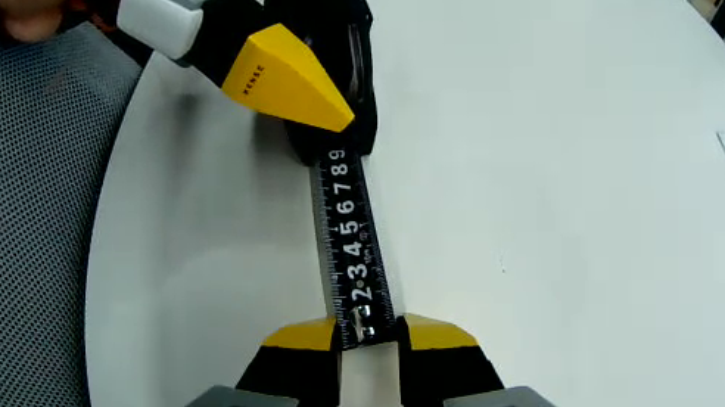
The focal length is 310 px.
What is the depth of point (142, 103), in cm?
20.1
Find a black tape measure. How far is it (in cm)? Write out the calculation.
Position in the image: (351, 257)
Endpoints: (322, 253), (378, 241)
Size in the image = sqrt((378 - 322)^2 + (253 - 241)^2) = 57 px
True size: about 2.3 cm
Depth = focal length * true size / size in the image = 310 * 2.3 / 57 = 12.5 cm
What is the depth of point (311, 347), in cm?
8.2
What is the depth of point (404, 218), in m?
0.147
